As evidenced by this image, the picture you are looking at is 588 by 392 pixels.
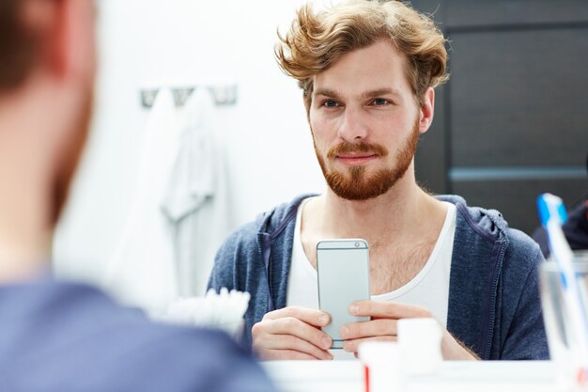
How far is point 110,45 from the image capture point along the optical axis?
6.97 feet

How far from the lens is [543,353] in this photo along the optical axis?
1.12 meters

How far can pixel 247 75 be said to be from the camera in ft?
6.77

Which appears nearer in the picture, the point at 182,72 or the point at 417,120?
the point at 417,120

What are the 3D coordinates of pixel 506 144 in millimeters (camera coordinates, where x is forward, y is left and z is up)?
(2012, -582, 141)

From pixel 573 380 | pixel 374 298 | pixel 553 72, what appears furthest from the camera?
pixel 553 72

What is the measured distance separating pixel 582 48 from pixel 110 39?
4.35ft

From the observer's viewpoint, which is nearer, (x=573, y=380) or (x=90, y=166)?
(x=573, y=380)

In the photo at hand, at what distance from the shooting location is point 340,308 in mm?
1003

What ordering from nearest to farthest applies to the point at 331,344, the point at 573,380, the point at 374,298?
the point at 573,380 → the point at 331,344 → the point at 374,298

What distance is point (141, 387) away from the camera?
22 cm

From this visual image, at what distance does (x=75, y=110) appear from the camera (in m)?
0.28

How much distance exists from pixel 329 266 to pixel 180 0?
1.32 m

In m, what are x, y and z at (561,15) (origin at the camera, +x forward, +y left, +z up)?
(1.96, -0.71, 0.48)

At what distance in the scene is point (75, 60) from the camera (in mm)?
279

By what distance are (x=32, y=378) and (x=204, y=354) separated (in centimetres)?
5

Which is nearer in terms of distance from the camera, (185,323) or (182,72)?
(185,323)

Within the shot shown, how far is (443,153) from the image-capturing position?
202cm

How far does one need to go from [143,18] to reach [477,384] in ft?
5.63

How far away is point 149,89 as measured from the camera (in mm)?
2127

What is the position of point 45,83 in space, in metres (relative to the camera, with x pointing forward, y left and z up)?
(0.27, 0.09, 0.04)

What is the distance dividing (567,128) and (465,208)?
0.81m

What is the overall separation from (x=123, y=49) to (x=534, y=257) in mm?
1385
